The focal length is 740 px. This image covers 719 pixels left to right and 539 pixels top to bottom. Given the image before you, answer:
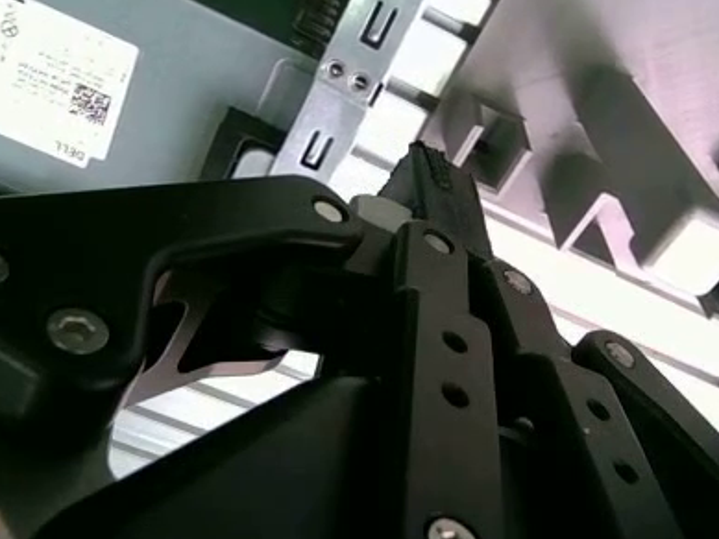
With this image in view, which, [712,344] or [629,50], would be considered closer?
[629,50]

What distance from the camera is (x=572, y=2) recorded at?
325 mm

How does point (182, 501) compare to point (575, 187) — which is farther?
point (575, 187)

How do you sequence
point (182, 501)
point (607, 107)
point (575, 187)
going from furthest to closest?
point (575, 187) > point (607, 107) > point (182, 501)

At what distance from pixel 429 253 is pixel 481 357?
26mm

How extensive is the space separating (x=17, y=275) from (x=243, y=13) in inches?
5.24

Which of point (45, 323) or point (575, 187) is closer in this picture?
point (45, 323)

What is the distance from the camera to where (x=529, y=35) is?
0.335 m

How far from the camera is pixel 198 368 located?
0.353ft

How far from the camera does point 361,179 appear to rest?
1.276 ft

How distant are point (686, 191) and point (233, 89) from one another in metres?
0.148

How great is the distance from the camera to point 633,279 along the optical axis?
41.7 cm

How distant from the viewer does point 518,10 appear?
329mm

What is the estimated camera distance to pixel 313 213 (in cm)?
11.6

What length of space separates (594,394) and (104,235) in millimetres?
68

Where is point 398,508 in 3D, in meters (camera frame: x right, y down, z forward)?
(0.004, 0.022, 0.068)

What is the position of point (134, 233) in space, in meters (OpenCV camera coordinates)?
(-0.029, -0.005, 0.094)

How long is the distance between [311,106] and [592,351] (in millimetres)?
100

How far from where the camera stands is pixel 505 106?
35.5cm

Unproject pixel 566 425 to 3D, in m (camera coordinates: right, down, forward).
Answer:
(0.026, 0.020, 0.093)

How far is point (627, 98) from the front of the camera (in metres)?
0.319

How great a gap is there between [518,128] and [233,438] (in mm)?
294

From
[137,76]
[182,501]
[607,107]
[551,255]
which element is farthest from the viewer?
[551,255]
